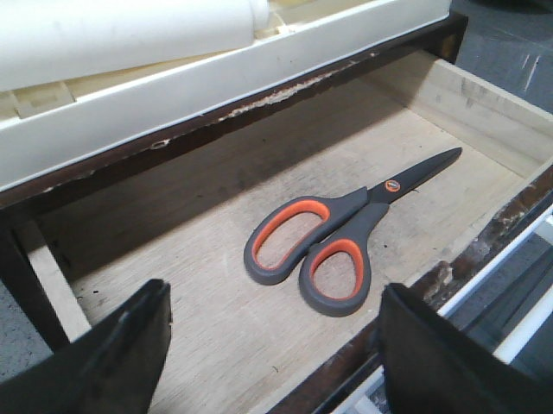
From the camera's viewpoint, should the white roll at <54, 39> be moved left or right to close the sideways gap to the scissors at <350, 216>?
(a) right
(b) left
a
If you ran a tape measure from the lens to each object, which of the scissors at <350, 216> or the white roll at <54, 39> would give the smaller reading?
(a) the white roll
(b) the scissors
a
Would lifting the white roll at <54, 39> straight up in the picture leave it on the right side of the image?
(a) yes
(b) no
b
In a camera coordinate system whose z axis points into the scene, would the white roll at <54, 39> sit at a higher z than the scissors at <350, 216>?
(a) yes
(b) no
b
